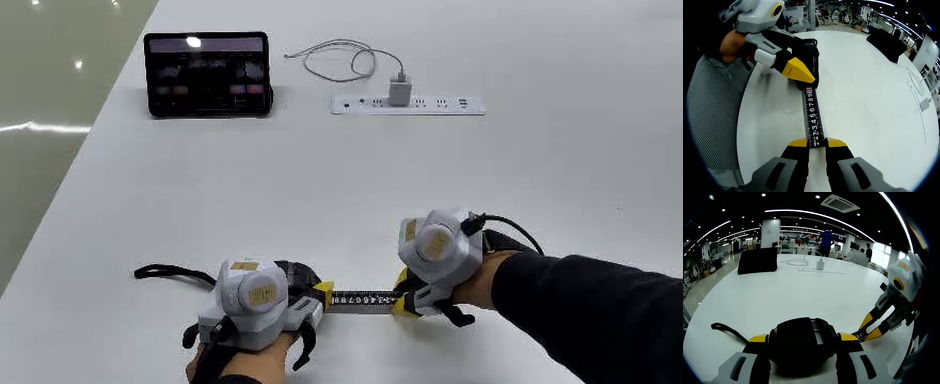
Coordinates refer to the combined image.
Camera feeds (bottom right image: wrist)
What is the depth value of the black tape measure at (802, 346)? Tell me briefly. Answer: 0.064 meters, roughly.
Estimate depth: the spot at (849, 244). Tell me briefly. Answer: Roughly 4.959 meters from the viewpoint.
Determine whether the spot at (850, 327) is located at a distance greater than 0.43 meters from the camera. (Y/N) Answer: N.
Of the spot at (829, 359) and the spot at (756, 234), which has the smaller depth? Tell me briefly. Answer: Looks like the spot at (829, 359).
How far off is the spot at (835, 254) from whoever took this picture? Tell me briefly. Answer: 3.275 meters or so.
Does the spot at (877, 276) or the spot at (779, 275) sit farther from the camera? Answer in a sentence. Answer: It's the spot at (877, 276).
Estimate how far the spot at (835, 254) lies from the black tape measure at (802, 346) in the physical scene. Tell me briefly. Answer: 3.843 meters
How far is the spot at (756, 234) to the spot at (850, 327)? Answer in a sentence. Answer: They're about 6.657 meters apart.
